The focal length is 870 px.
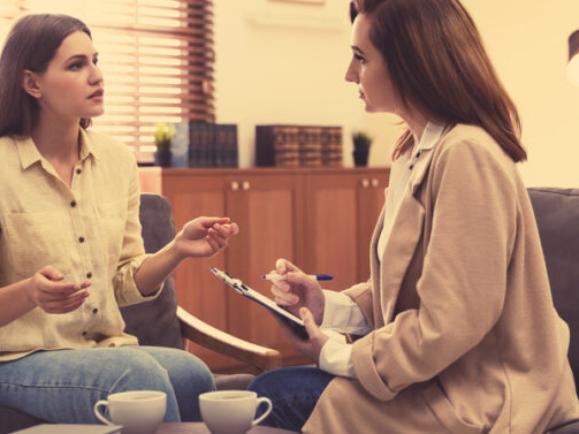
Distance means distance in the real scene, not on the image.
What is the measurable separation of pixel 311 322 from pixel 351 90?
3.69 meters

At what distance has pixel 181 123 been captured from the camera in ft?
13.7

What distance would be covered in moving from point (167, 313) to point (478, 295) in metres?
1.14

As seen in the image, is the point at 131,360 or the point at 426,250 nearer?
the point at 426,250

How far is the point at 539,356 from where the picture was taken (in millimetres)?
1359

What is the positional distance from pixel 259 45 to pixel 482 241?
354cm

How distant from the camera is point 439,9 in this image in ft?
4.74

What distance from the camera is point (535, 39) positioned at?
15.5 feet

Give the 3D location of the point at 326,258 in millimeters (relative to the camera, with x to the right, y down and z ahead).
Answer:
(188, 212, 4475)

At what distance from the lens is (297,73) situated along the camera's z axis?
4847 mm

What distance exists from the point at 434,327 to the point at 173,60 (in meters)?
3.46

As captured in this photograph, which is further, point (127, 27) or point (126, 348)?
point (127, 27)

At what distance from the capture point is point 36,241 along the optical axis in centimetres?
185

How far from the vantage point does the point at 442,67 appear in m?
1.44

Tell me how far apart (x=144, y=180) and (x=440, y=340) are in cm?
295

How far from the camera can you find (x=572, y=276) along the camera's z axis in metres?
2.13

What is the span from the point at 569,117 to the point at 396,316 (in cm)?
348

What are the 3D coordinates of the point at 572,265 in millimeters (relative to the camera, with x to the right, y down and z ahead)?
(685, 117, 2132)

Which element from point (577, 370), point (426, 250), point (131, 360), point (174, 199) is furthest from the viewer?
point (174, 199)

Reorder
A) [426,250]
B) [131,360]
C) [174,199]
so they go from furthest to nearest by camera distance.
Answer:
[174,199], [131,360], [426,250]

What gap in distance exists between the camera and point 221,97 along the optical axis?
4590mm

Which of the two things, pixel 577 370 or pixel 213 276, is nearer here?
pixel 577 370

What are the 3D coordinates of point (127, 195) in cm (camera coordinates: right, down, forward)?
(-39, -5, 209)
